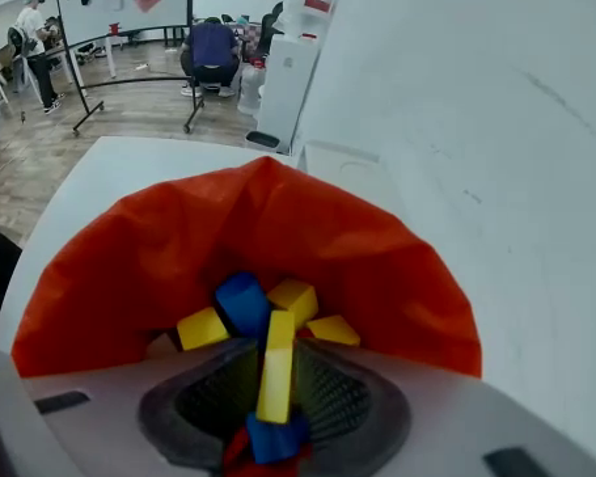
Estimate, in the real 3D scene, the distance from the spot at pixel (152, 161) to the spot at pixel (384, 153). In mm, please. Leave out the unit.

420

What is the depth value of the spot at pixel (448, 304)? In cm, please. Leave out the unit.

6.8

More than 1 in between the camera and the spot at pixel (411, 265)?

yes

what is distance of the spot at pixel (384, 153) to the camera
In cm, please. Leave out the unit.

32.7

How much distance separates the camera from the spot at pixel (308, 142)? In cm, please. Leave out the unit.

29.8

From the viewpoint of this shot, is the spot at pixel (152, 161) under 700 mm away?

yes

